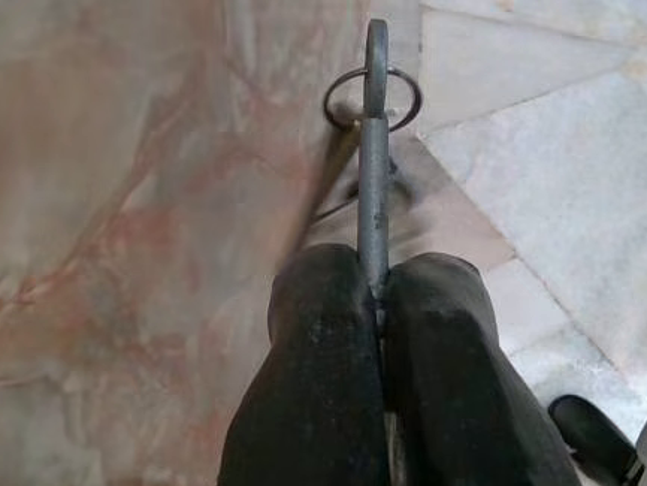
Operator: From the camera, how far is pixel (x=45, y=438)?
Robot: roughly 242 mm
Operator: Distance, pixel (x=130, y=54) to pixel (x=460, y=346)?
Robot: roughly 231 mm
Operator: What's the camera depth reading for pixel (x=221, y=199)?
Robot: roughly 378 mm
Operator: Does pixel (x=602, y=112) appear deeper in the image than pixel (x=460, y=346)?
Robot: yep
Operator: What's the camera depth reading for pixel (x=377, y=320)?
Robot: roughly 85 mm
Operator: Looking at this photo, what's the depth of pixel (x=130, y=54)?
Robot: roughly 257 mm
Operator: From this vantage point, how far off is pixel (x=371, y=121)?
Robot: roughly 110 mm
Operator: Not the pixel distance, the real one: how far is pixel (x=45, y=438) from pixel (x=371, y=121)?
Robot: roughly 206 mm
